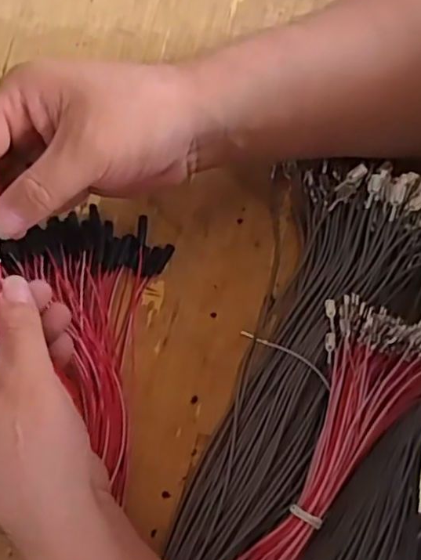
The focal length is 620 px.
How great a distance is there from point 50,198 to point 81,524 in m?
0.155

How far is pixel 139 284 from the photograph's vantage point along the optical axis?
0.403 metres

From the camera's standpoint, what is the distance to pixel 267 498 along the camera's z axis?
1.170 feet

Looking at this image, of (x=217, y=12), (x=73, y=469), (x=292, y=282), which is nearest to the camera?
(x=73, y=469)

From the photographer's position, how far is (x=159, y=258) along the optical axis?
1.341 feet

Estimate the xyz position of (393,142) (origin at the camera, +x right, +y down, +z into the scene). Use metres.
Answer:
(0.106, -0.079, 0.406)

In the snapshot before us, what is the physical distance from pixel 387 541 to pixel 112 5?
0.399m

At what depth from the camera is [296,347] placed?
38.5 cm

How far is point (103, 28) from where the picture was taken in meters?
0.457

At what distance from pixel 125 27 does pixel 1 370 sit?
0.290 metres

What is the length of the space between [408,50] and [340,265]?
12.2 cm

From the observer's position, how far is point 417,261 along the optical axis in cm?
40.3

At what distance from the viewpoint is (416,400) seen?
1.228 ft

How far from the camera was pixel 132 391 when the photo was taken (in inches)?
15.04

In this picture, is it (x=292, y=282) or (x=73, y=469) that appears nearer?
(x=73, y=469)

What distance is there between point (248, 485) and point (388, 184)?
0.202 metres

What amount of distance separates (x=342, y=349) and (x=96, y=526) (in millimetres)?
181

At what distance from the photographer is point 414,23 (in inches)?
14.68

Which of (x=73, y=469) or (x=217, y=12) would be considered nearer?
(x=73, y=469)

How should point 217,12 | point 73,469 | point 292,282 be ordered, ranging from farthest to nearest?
point 217,12 → point 292,282 → point 73,469

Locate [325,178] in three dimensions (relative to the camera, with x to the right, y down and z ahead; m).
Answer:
(0.071, -0.063, 0.430)

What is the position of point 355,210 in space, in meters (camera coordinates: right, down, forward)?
(0.088, -0.041, 0.421)
